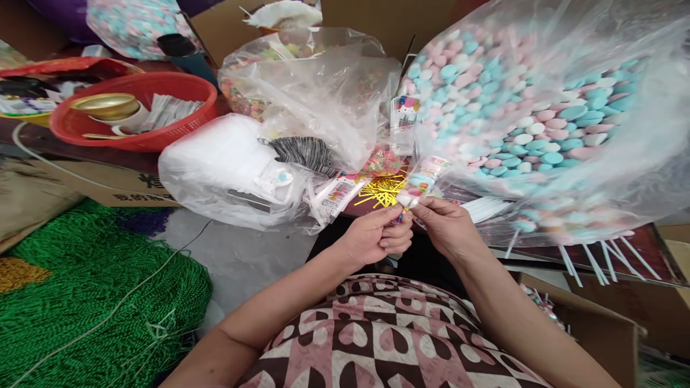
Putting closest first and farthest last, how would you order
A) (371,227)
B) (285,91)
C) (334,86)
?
(371,227), (285,91), (334,86)

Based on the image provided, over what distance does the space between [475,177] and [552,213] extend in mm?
141

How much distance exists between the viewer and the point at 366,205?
1.098ft

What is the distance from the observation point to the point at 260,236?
873 mm

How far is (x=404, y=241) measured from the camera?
8.80 inches

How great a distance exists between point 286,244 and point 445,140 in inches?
35.58

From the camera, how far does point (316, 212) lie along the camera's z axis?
0.31m

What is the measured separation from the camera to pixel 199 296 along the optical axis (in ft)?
2.39

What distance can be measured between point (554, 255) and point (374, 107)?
0.47m

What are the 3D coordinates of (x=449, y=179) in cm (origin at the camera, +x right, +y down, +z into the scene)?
(20.7, -3.7, 32.8)

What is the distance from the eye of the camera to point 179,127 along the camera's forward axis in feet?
1.03

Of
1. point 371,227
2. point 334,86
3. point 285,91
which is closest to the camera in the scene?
point 371,227

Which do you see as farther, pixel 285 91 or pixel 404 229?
pixel 285 91

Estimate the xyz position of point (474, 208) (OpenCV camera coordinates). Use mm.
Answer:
(256, 36, 327)

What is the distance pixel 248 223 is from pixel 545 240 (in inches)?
18.25

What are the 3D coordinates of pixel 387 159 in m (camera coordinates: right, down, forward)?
(0.088, -0.091, 0.334)

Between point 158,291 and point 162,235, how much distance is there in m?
0.39

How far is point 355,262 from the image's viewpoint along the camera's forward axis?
224 millimetres

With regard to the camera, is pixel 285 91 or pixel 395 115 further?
pixel 395 115

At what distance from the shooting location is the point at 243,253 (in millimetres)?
863

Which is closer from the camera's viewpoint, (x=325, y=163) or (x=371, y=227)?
(x=371, y=227)

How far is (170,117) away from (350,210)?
0.48m

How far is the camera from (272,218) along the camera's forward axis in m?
0.28
